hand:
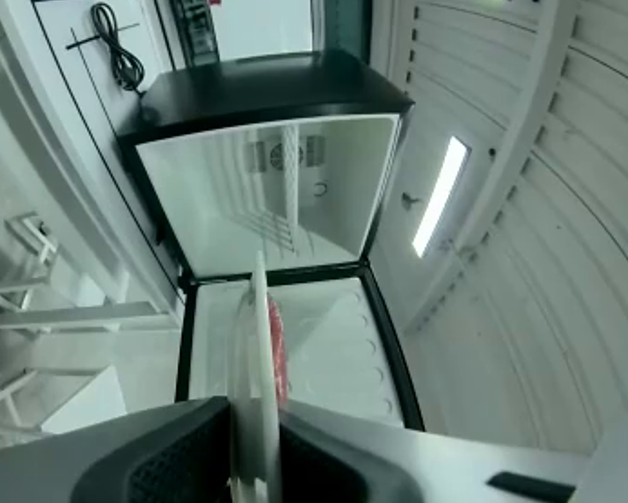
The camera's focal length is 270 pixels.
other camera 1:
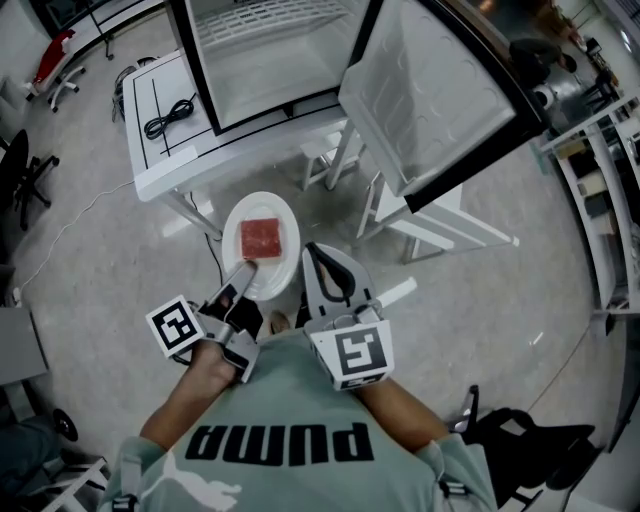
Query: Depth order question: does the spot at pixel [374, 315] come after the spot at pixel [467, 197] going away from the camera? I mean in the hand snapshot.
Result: No.
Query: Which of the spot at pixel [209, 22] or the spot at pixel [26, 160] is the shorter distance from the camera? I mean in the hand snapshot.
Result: spot at pixel [26, 160]
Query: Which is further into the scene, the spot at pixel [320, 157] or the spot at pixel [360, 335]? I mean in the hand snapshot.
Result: spot at pixel [320, 157]
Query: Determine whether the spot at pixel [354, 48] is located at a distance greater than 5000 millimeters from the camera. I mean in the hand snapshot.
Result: No.
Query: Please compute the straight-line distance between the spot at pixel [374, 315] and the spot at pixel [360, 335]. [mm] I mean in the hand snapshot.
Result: 60
